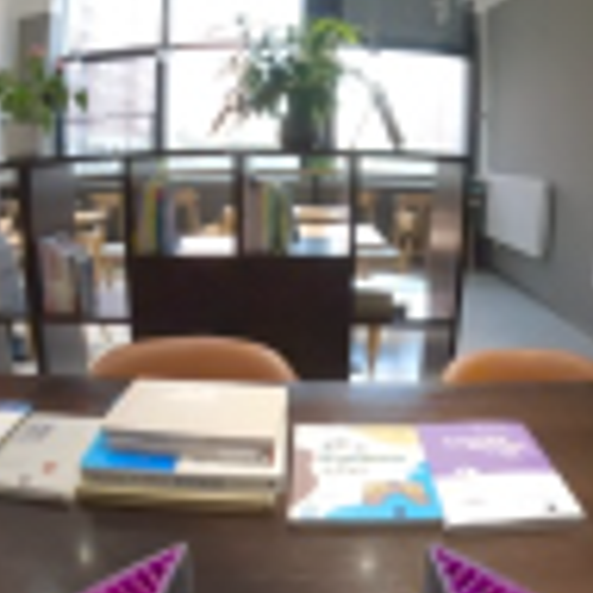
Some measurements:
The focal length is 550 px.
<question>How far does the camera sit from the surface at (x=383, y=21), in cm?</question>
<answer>557.0cm</answer>
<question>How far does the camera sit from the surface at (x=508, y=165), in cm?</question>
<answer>538.1cm</answer>
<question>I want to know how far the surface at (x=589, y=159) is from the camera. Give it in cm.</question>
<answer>376.7cm</answer>
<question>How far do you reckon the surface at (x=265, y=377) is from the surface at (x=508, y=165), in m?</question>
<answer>5.104m</answer>
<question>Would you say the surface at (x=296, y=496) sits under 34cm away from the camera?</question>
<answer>no</answer>
